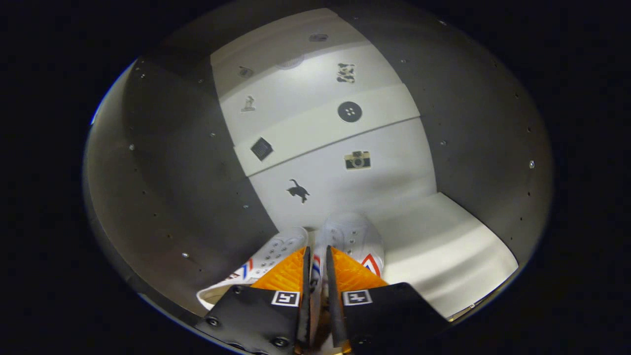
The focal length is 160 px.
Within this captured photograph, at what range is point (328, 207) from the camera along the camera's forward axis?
280 millimetres

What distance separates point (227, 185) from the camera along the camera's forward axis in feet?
0.74

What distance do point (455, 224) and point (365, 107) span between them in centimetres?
23.3

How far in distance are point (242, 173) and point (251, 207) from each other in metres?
0.07

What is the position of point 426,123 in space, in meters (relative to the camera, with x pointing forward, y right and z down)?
(0.199, 0.167, -0.111)

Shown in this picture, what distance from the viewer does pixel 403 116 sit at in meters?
0.21

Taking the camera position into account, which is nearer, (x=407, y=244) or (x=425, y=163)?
(x=407, y=244)

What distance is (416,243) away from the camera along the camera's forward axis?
164 millimetres

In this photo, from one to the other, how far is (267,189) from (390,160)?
219mm

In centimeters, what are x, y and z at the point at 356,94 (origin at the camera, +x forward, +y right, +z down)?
(21.3, 5.6, -16.0)

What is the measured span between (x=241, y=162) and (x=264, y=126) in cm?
8.8

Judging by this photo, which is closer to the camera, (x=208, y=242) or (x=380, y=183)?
(x=208, y=242)

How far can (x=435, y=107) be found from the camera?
0.15 m

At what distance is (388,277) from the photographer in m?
0.14

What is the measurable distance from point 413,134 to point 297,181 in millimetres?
216

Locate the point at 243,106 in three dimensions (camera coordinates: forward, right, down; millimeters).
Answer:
(242, -143, -163)

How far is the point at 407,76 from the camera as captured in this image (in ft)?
0.54

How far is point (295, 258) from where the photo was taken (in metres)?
0.12

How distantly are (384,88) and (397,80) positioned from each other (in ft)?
0.11

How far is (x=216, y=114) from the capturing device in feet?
0.77

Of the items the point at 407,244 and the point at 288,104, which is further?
the point at 288,104
